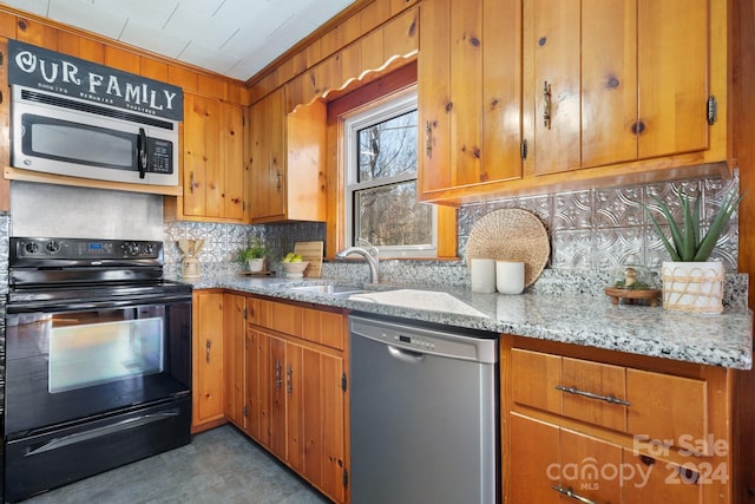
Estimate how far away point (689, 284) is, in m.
1.02
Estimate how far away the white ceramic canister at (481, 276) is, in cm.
158.2
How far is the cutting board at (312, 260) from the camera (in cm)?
266.2
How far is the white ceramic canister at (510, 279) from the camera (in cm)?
150.0
